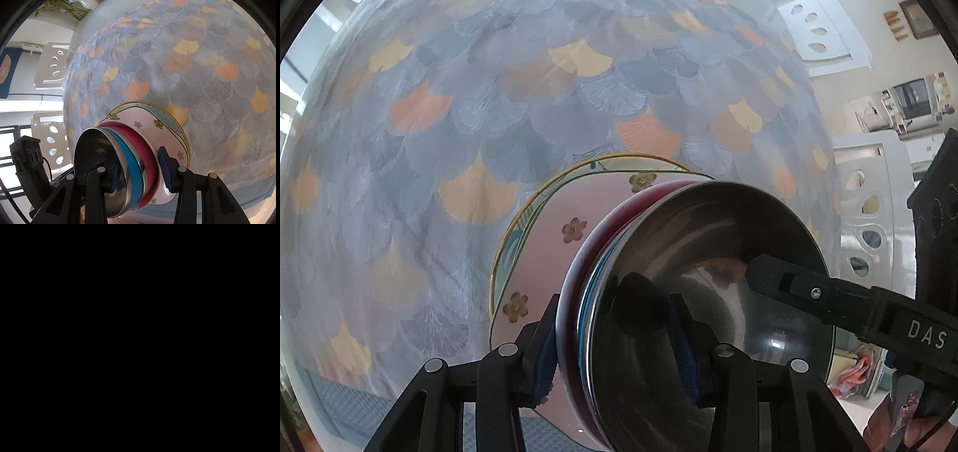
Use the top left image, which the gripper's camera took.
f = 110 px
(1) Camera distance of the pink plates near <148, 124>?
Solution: About 16.0 cm.
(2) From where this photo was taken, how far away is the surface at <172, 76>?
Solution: About 17.8 cm.
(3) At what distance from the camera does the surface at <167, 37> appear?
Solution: About 17.1 cm.
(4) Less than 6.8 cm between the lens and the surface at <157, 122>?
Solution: Nope.
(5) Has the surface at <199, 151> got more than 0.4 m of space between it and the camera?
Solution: Nope.
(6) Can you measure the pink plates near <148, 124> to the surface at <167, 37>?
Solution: About 19.6 cm.
